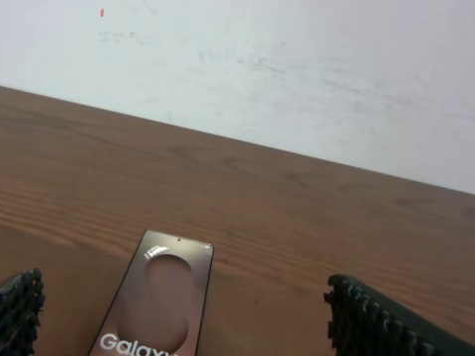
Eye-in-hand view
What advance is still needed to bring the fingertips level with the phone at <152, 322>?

~11.3 cm

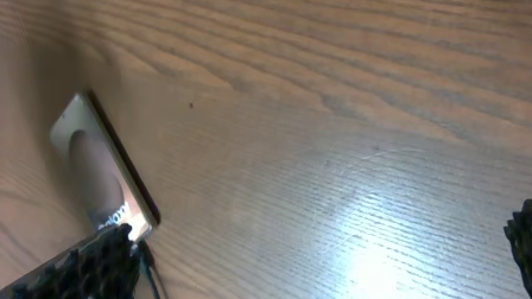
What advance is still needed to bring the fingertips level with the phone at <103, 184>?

~24.2 cm

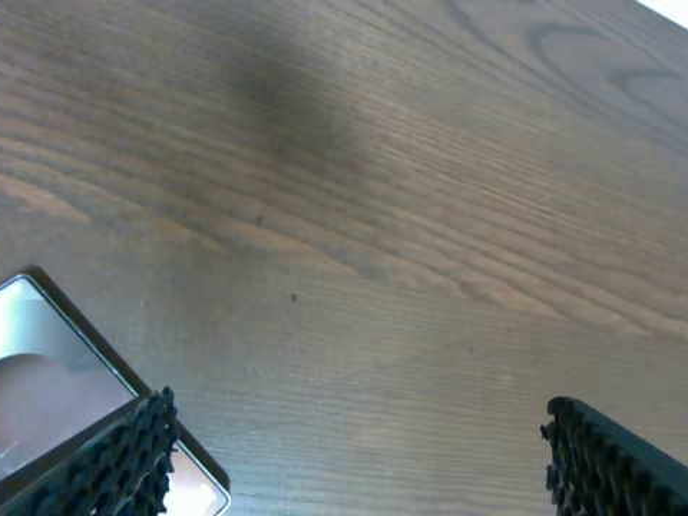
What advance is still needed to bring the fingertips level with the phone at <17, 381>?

~10.5 cm

